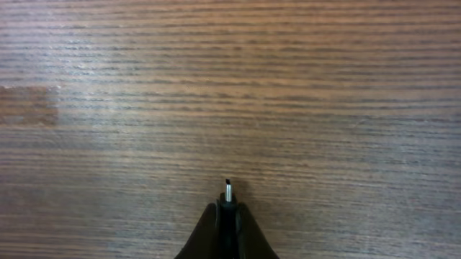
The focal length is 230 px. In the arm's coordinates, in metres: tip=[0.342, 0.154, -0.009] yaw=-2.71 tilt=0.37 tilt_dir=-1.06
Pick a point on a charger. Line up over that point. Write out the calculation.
Charger: at (227, 193)
Spot straight below the gripper: (228, 209)
Gap right in the image ~ 0.000 m
Gap up in the image ~ 0.009 m
Image right, in the arm's axes = (cos(yaw), sin(yaw)) = (cos(-2.71), sin(-2.71)) = (-0.908, -0.418)
Image up, in the arm's axes = (-sin(yaw), cos(yaw)) = (0.418, -0.908)
Move = gap right * image right + gap up * image up = 0.000 * (-0.908, -0.418) + 0.009 * (0.418, -0.908) = (0.004, -0.008) m
New position = tip + move = (0.342, 0.154) + (0.004, -0.008) = (0.346, 0.146) m
Distance to move = sqrt(0.004**2 + (-0.008)**2) = 0.009 m
Lined up before moving (within 0.02 m)? 0.009 < 0.02, so yes
